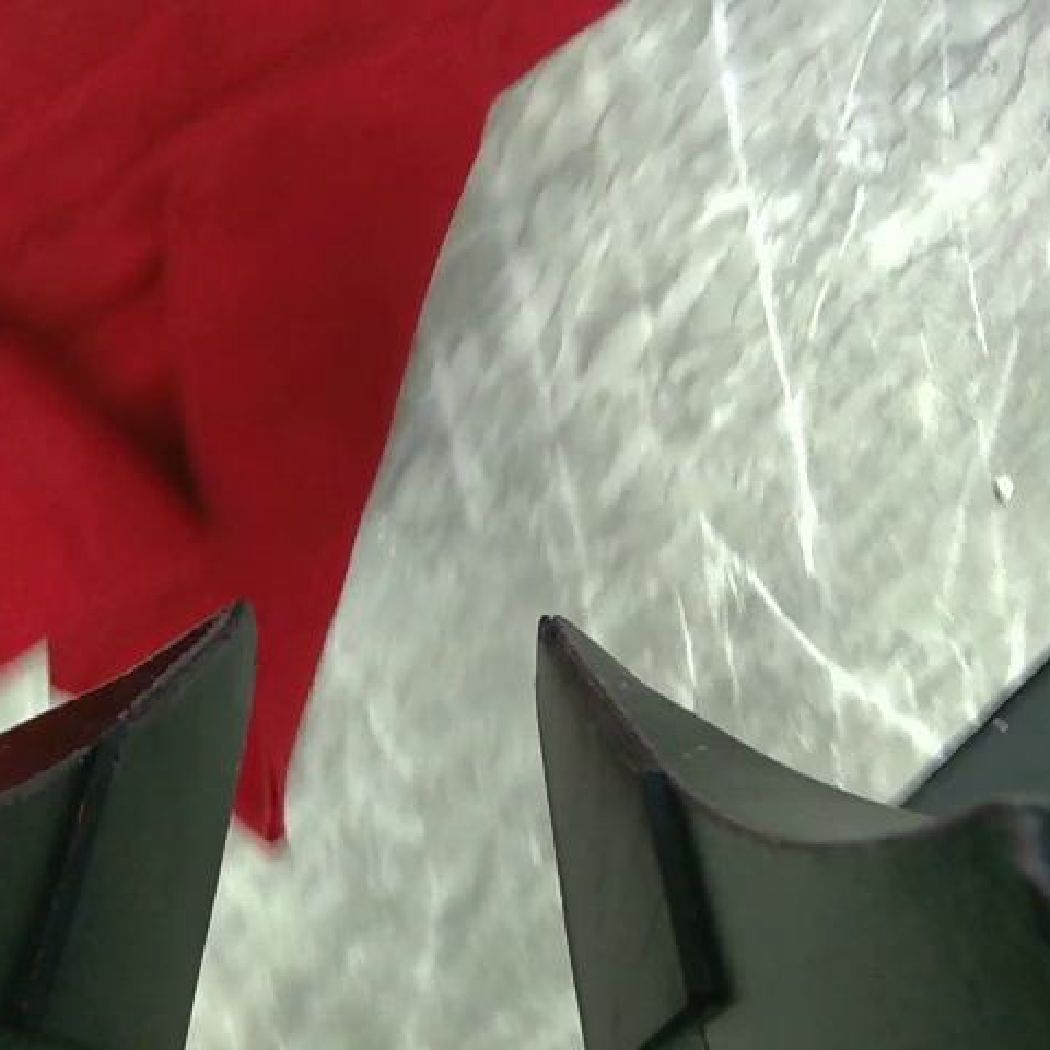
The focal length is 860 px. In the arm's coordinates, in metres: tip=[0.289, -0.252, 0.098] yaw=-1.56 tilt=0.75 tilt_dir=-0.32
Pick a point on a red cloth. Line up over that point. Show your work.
Red cloth: pixel (84, 263)
Where the gripper would land: (322, 547)
Offset right in the image ≈ -0.053 m
Offset up in the image ≈ 0.068 m
Image right, in the arm's axes = (cos(yaw), sin(yaw)) = (cos(-1.56), sin(-1.56)) = (0.011, -1.000)
Image up, in the arm's axes = (-sin(yaw), cos(yaw)) = (1.000, 0.011)
Move = offset right * image right + offset up * image up = -0.053 * (0.011, -1.000) + 0.068 * (1.000, 0.011) = (0.067, 0.054) m
Target = tip + move = (0.289, -0.252) + (0.067, 0.054) = (0.356, -0.198) m
Distance to move = sqrt(0.067^2 + 0.054^2) = 0.086 m
Lined up to begin with (within 0.02 m)? 0.086 >= 0.02, so no
